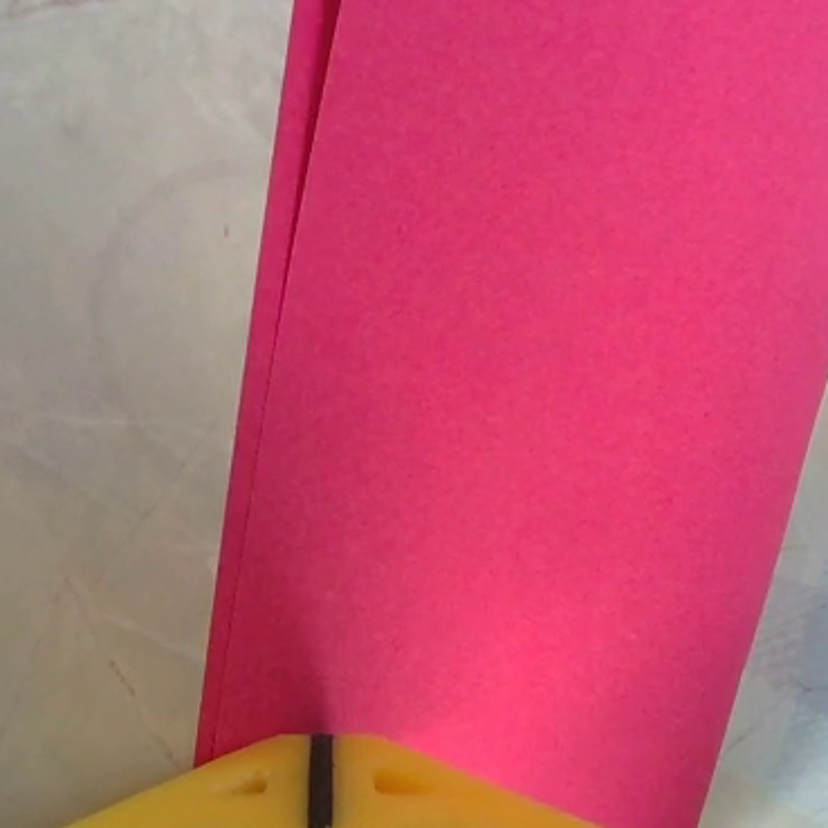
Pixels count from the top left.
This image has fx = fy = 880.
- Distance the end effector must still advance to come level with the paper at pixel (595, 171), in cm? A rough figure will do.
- Approximately 3 centimeters
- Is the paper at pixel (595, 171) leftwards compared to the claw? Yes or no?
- No
